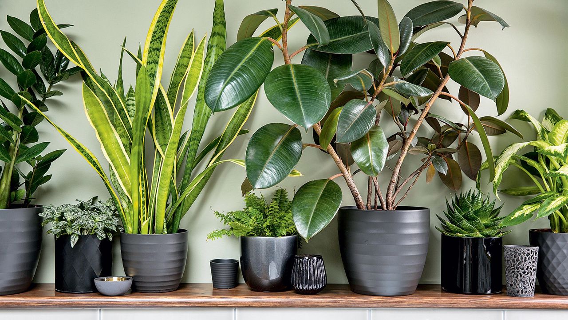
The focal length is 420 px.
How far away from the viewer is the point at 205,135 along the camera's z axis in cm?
141

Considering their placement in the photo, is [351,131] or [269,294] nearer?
[351,131]

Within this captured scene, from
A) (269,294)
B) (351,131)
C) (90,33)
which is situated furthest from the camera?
(90,33)

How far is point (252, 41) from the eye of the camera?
1.06 metres

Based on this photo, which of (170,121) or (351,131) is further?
(170,121)

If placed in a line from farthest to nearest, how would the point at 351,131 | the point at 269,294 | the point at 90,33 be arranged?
1. the point at 90,33
2. the point at 269,294
3. the point at 351,131

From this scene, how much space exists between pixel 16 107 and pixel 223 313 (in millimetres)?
954

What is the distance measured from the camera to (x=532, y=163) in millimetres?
1295

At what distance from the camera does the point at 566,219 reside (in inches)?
49.9

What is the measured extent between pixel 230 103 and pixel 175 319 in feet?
2.09

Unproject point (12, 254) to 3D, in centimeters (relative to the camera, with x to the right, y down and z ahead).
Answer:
(-76, 26, 119)

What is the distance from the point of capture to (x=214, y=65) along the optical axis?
0.98 meters

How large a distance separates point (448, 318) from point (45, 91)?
1.42 meters

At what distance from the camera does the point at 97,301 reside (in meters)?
1.16

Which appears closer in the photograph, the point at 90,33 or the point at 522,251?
the point at 522,251

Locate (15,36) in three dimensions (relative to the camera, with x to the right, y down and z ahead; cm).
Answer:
(-87, -40, 137)

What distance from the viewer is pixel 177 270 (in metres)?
1.24

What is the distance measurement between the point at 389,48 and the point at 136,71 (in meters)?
0.82

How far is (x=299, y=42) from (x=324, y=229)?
64 cm

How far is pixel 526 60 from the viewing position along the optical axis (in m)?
1.45

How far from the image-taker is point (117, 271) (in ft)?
4.56

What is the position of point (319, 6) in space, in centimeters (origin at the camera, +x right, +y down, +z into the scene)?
(11, -49, 134)

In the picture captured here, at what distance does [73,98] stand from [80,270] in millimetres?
572
